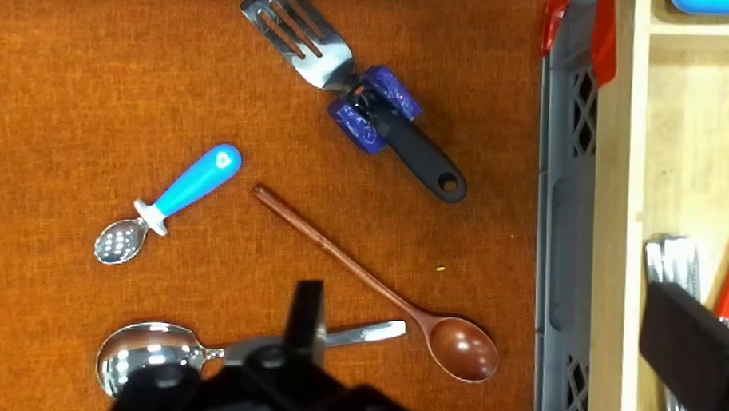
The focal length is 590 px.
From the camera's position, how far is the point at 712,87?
13.52 inches

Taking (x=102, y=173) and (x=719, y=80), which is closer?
(x=719, y=80)

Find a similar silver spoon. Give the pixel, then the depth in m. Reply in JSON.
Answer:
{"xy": [156, 343], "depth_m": 0.426}

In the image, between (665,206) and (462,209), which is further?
(462,209)

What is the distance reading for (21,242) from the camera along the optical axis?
1.449 ft

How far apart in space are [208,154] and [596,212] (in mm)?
270

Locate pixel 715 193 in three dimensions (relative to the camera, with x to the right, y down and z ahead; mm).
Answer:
(210, -7, 347)

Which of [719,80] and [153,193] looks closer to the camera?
[719,80]

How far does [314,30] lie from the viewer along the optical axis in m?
0.447

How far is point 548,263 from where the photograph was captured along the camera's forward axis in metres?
0.450

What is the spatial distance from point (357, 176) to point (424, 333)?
13.5 centimetres

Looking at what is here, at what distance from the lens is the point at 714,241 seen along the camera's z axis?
34.8 cm

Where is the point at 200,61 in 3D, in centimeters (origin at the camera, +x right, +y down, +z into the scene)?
(-12.3, -10.8, 44.8)

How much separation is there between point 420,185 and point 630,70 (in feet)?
0.601

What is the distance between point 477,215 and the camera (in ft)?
1.509

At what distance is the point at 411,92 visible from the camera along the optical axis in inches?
17.84

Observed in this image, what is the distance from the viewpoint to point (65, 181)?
44.2cm

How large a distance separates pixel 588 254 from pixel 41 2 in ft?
1.419

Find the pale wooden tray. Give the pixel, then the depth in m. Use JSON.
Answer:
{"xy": [622, 181], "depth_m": 0.323}
